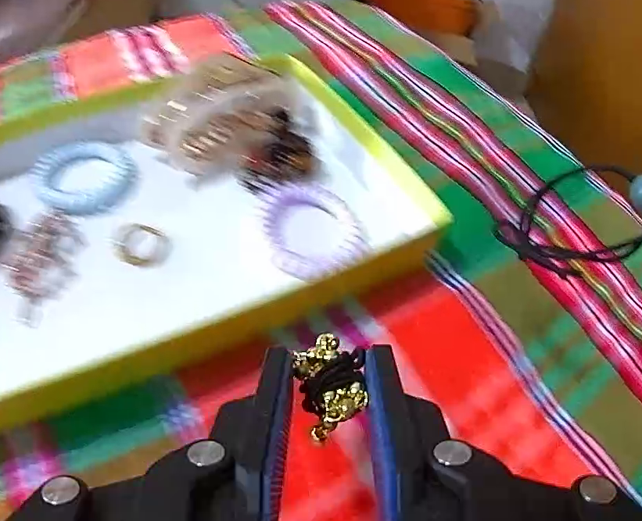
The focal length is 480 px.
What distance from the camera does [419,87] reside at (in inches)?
12.92

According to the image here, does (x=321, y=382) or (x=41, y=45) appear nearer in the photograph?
(x=321, y=382)

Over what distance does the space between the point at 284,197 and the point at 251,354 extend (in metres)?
0.09

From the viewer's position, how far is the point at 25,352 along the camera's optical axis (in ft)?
0.54

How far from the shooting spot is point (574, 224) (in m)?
0.26

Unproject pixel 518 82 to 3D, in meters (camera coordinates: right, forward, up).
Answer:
(0.614, 1.328, 0.547)

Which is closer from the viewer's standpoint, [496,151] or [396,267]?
[396,267]

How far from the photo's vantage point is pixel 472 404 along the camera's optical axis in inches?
7.28

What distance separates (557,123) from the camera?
3.710 feet

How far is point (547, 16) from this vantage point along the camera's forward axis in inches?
46.50

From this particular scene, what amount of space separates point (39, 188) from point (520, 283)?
0.814 ft

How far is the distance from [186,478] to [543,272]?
21.6 centimetres

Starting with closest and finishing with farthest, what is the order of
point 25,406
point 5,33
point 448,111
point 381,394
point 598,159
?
1. point 381,394
2. point 25,406
3. point 448,111
4. point 5,33
5. point 598,159

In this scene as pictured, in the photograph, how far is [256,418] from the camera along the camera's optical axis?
8.7 centimetres

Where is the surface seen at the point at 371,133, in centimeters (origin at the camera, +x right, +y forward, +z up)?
(2.5, 23.2, 6.3)

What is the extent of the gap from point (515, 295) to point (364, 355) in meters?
0.13

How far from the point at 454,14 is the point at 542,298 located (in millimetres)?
1042

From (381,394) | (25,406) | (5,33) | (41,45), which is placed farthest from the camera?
(41,45)

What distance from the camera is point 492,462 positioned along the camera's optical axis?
73 millimetres

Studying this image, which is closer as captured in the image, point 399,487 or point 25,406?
point 399,487

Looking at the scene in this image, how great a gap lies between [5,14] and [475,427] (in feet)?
2.06

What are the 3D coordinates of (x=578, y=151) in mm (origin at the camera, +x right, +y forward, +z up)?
(623, 1024, 259)

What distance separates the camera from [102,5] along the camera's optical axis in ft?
2.16
